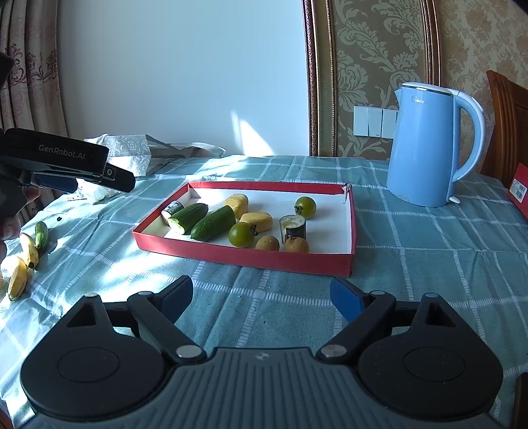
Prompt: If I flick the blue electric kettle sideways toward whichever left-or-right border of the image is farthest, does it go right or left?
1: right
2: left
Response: 2

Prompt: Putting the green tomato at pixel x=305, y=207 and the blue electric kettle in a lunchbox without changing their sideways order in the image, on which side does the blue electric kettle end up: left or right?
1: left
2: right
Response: 2

